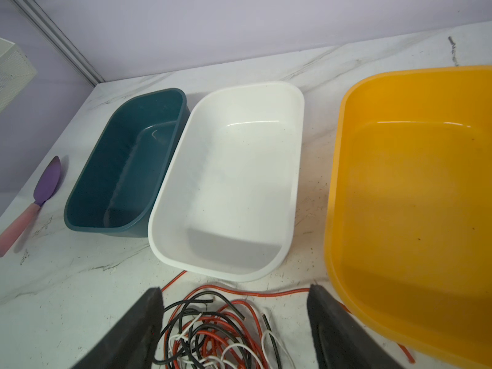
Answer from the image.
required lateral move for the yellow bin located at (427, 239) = Right.
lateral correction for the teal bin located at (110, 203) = Left.
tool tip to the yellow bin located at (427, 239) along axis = 9.1 centimetres.
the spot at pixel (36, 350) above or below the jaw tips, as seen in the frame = Below.
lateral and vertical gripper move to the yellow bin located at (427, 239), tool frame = Right by 19.2 centimetres; down by 5.2 centimetres.
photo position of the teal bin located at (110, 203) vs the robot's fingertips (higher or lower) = Higher.
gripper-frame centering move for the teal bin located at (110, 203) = Left by 21.0 centimetres; down by 11.2 centimetres.
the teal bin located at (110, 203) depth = 36.2 centimetres.
